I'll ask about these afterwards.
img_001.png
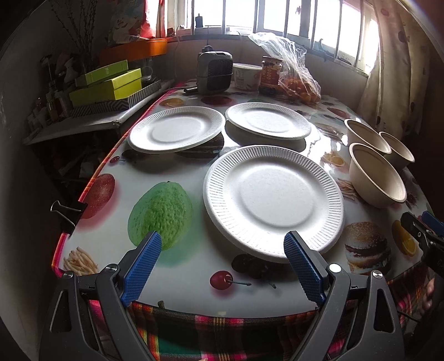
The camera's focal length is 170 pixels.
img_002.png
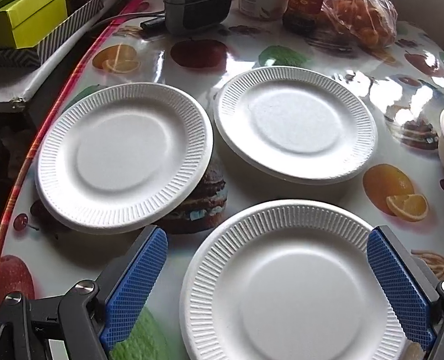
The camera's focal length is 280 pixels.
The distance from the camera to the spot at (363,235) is 20.8 cm.
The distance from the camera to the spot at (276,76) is 32.1 cm.
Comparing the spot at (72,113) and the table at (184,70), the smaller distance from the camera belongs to the spot at (72,113).
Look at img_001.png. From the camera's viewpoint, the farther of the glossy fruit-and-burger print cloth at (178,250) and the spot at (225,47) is the spot at (225,47).
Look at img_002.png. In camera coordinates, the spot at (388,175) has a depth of 25.9 cm.
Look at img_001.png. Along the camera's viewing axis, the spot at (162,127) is 29.9 cm out.
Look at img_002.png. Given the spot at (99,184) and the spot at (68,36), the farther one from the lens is the spot at (68,36).
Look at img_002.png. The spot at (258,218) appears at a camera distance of 21.9 cm.
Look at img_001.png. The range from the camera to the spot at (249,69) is 45.5 cm.
